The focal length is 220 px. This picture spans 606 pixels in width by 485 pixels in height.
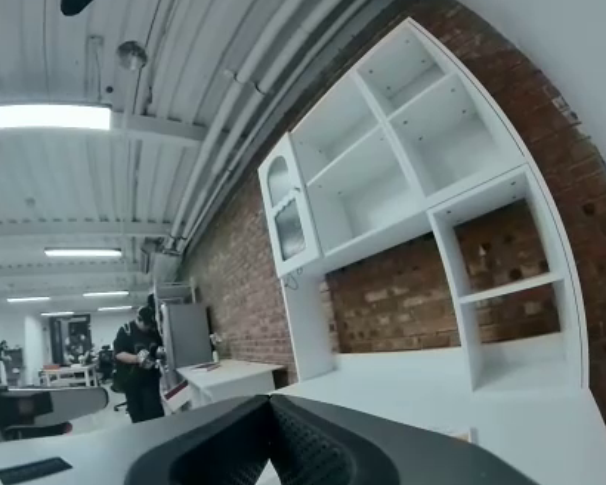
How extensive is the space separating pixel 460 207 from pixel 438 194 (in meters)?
0.07

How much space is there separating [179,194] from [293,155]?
217.9 cm

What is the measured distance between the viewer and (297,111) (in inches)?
59.92

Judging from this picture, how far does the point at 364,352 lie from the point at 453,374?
453mm

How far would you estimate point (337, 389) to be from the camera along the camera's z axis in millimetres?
700

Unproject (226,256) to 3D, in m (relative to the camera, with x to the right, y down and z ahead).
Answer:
(-0.788, 0.133, 2.226)

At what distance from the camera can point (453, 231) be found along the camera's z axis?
0.70m

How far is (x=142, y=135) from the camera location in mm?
1502

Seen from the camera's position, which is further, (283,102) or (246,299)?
(246,299)

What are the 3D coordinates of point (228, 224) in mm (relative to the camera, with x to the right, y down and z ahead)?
(-768, -206, 2247)

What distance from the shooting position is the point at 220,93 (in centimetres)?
165.9

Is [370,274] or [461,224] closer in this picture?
[461,224]

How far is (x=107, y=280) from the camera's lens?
322.5 centimetres

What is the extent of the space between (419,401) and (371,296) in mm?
555

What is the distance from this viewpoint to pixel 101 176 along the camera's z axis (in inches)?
73.00

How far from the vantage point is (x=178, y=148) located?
197.6cm

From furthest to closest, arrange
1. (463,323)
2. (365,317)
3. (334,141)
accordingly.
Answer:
(334,141) → (365,317) → (463,323)

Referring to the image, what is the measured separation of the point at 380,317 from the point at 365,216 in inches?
17.83

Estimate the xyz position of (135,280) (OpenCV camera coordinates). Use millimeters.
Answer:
(-3241, 625, 3572)

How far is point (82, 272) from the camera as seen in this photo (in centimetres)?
286.4

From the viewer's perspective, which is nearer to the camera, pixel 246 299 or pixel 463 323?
pixel 463 323

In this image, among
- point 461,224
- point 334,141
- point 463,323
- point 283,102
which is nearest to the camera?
point 463,323

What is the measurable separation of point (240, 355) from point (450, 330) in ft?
5.98
